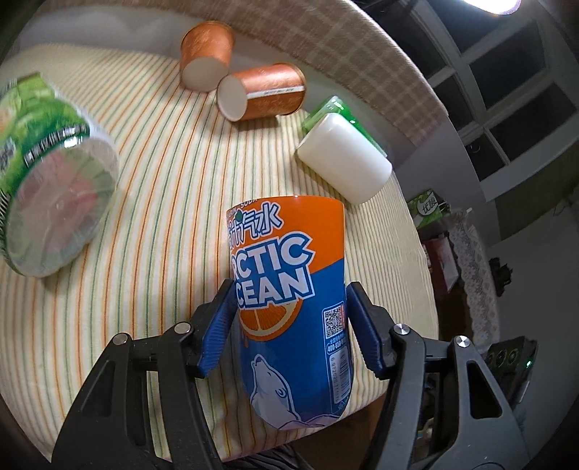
The distance between the camera and point (336, 41) comes out to twenty-four centimetres.
The distance between the lens and point (250, 170) is twenty centimetres.
The distance between the lens and point (426, 343) is seven centimetres.
Taking depth into account, point (426, 343) and point (122, 306) are sixteen centimetres apart.
Along the camera's viewing axis, point (290, 401) is eight centimetres out.
In this image, the depth of point (385, 354) is roughly seven centimetres.
